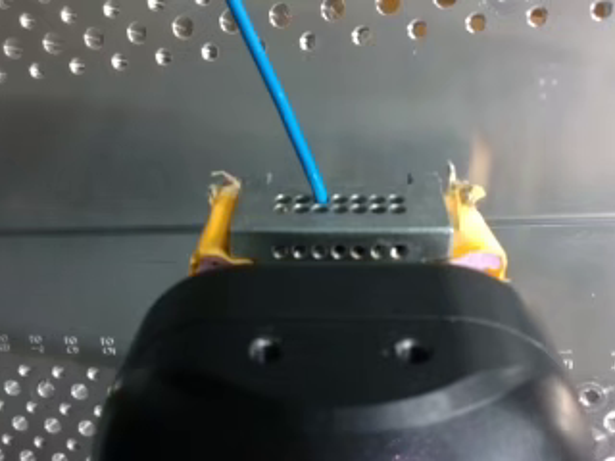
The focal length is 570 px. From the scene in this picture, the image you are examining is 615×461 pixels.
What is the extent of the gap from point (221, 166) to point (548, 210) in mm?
128

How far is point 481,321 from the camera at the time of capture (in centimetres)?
8.1

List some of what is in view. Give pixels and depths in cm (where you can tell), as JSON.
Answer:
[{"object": "perforated table", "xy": [60, 125], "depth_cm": 25.2}, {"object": "blue cable", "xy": [275, 93]}, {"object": "grey connector", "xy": [339, 227], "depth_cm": 11.7}]

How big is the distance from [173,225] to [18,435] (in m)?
0.152

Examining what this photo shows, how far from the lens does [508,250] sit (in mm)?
214

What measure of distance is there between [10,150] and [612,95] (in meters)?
0.245

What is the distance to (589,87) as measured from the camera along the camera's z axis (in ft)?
0.638

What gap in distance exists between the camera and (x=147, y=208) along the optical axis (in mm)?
251

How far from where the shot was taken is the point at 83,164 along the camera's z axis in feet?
0.833

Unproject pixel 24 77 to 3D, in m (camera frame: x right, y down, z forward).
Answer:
(-0.121, -0.065, 0.251)

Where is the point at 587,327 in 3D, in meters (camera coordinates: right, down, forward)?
(0.105, 0.036, 0.214)

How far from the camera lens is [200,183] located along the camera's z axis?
242mm

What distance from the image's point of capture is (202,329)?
8.1cm

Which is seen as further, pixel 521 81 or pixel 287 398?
pixel 521 81

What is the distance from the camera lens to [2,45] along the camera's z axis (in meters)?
0.250

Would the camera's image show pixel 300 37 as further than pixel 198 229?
No

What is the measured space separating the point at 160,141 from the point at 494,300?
185 mm
